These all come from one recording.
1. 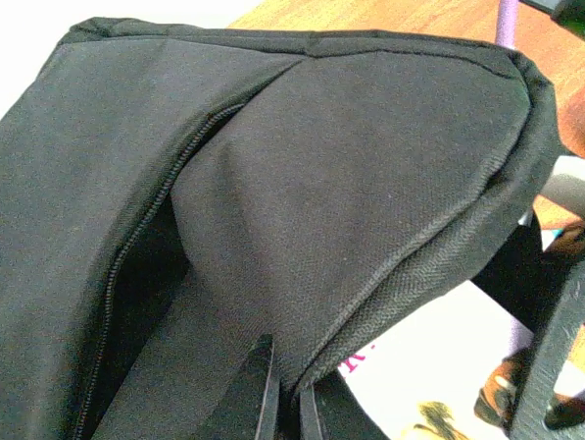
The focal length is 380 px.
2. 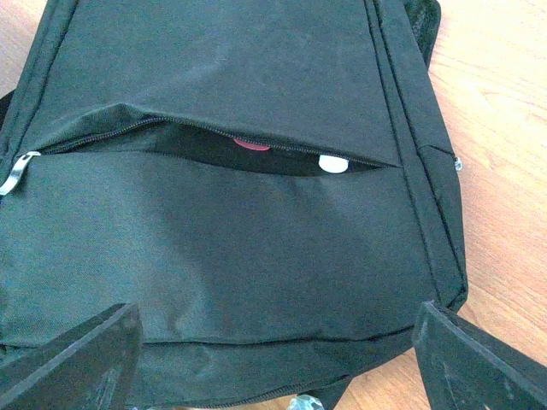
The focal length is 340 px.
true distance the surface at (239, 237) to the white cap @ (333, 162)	80 millimetres
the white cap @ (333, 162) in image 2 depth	220 millimetres
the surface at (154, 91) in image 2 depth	197 millimetres
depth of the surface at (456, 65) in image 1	115 millimetres
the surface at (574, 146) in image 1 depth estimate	385 millimetres
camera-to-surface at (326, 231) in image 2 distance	206 millimetres
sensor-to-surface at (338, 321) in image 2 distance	181 millimetres
